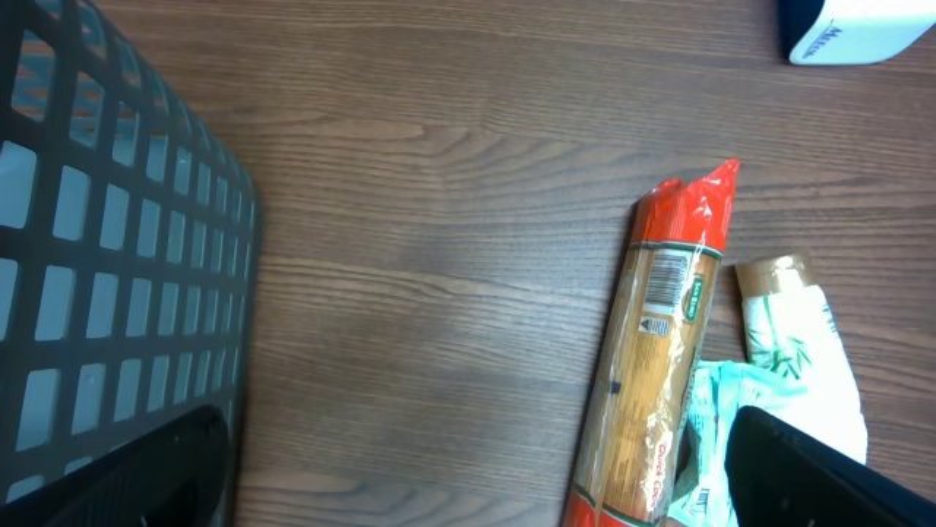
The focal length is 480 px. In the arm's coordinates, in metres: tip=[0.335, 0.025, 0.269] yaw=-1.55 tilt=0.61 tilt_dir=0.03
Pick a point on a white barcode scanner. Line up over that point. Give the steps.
White barcode scanner: pixel (837, 31)
Where the gripper would land: (468, 363)
Gap right in the image ≈ 0.274 m
Gap up in the image ≈ 0.250 m
Image right, in the arm's axes = (cos(yaw), sin(yaw)) = (cos(-1.55), sin(-1.55)) = (0.021, -1.000)
Image up, in the arm's axes = (-sin(yaw), cos(yaw)) = (1.000, 0.021)
Move = gap right · image right + gap up · image up = 0.274 · (0.021, -1.000) + 0.250 · (1.000, 0.021) = (0.256, -0.269) m
New position = tip + move = (0.335, 0.025) + (0.256, -0.269) = (0.591, -0.244) m
Distance to move = √(0.256² + (-0.269)²) = 0.371 m
Lined up already (within 0.02 m)? 0.371 ≥ 0.02, so no
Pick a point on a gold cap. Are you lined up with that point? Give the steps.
Gold cap: pixel (775, 275)
Where the gripper would land: (468, 363)
Gap right in the image ≈ 0.220 m
Gap up in the image ≈ 0.066 m
Image right, in the arm's axes = (cos(yaw), sin(yaw)) = (cos(-1.55), sin(-1.55)) = (0.021, -1.000)
Image up, in the arm's axes = (-sin(yaw), cos(yaw)) = (1.000, 0.021)
Move = gap right · image right + gap up · image up = 0.220 · (0.021, -1.000) + 0.066 · (1.000, 0.021) = (0.071, -0.219) m
New position = tip + move = (0.335, 0.025) + (0.071, -0.219) = (0.406, -0.194) m
Distance to move = √(0.071² + (-0.219)²) = 0.230 m
Lined up (within 0.02 m)? 0.230 ≥ 0.02, so no
